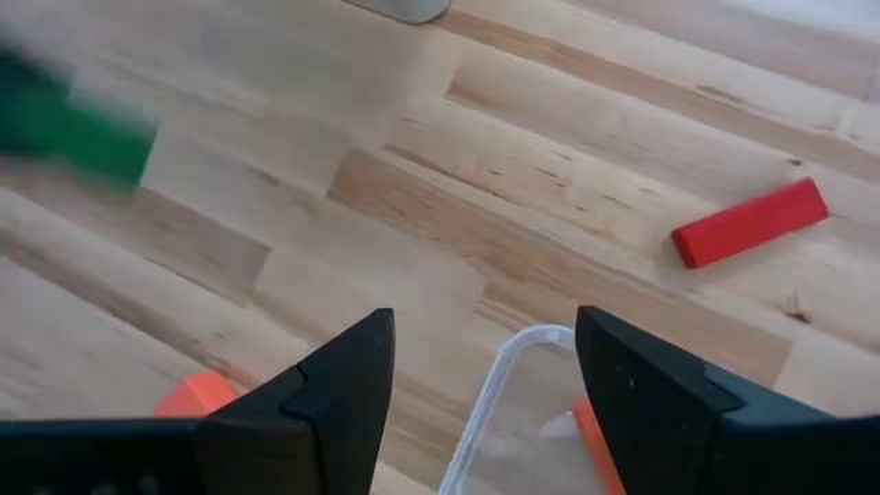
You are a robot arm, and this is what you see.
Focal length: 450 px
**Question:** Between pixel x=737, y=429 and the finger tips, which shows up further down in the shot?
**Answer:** Pixel x=737, y=429 is further down in the shot.

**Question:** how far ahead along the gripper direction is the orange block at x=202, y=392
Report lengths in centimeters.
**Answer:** Estimated 11.8 cm.

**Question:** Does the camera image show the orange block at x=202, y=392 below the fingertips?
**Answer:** Yes.

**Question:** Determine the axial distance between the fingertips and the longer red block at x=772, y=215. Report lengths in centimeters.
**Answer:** Around 14.2 cm forward.

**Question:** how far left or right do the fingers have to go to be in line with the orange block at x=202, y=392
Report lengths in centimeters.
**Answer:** My estimate is 15.6 cm to the left.

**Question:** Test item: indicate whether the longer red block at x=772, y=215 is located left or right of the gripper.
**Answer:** Should be right.

